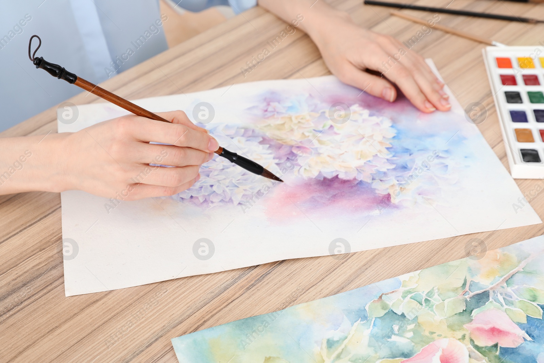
1. Give me a length estimate for the paintbrush at column 135, row 109. I need it in centimetres. No need to be exact.
approximately 25 centimetres
